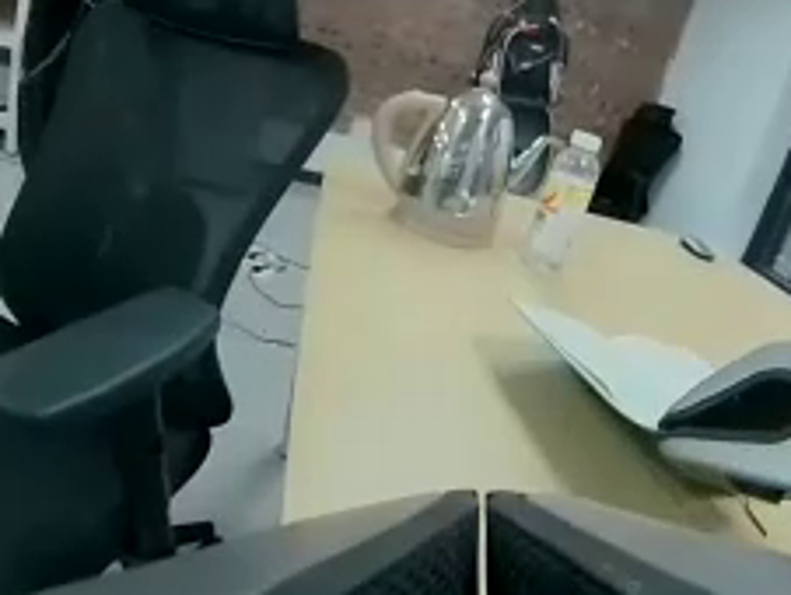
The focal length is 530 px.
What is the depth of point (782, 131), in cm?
279.3
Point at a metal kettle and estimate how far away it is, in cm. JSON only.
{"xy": [446, 152], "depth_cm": 71.2}
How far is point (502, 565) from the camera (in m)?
0.098
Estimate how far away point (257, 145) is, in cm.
70.6
